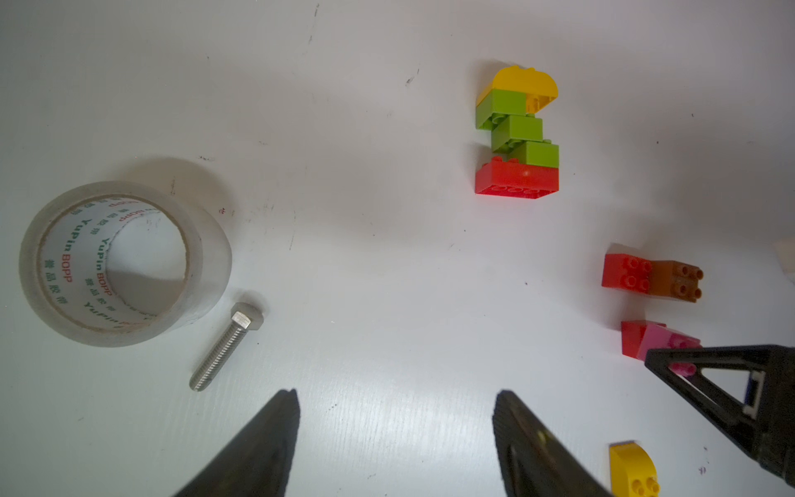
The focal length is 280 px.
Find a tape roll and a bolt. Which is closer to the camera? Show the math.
Tape roll: pixel (75, 301), depth ≈ 17.5 cm
Bolt: pixel (246, 316), depth ≈ 20.2 cm
Compare the depths: 17.5 < 20.2
Answer: tape roll
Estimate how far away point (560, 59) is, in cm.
28.7
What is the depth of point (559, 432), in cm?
26.4
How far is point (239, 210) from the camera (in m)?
0.22
